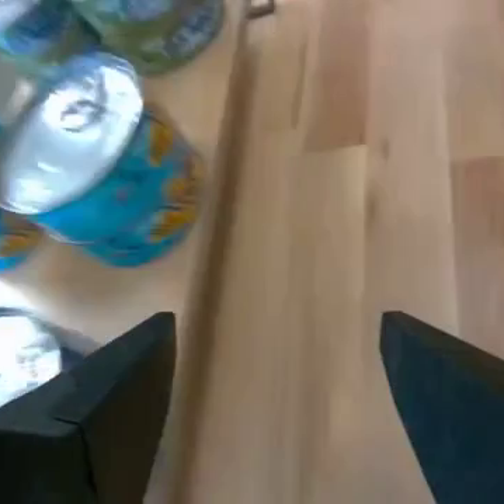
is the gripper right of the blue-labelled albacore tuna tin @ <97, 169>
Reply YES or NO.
YES.

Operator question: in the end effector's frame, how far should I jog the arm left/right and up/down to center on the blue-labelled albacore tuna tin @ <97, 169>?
Left 0.069 metres, then up 0.025 metres.

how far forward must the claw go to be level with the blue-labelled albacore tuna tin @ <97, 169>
0.088 metres.

